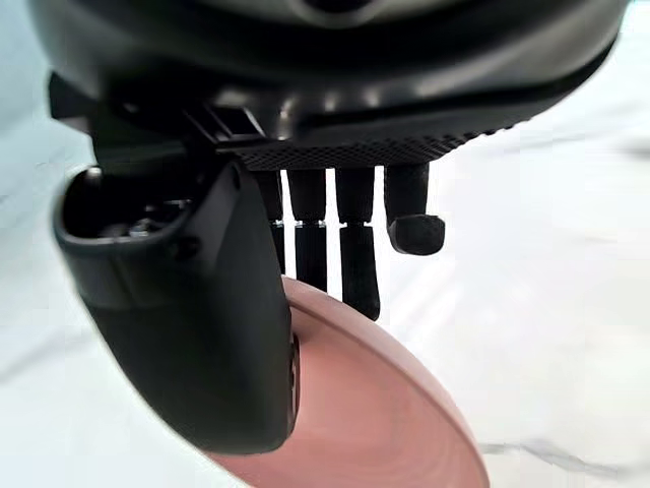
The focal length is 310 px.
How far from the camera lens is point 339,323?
0.09m

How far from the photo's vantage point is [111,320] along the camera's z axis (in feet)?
0.15

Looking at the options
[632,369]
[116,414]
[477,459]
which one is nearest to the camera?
[477,459]

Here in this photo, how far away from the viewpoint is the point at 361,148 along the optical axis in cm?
9.0

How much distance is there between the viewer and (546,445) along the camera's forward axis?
292mm

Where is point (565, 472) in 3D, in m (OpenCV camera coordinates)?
(0.218, 0.207, 0.276)

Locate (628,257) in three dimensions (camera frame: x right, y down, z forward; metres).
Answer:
(0.364, 0.010, 0.366)

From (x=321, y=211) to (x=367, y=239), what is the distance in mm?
24

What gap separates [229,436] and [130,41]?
7.0 cm

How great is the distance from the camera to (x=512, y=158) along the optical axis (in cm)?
52.8

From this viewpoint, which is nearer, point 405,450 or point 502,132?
point 405,450

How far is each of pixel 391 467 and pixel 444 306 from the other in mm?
290

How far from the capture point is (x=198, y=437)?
0.06m

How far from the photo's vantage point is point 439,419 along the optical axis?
0.11 m

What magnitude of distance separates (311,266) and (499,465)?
0.31 metres

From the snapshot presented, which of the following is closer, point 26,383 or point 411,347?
point 411,347

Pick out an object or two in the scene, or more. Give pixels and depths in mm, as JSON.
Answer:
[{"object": "pink dish", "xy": [380, 413], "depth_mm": 129}]

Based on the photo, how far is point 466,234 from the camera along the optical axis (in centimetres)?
46.6
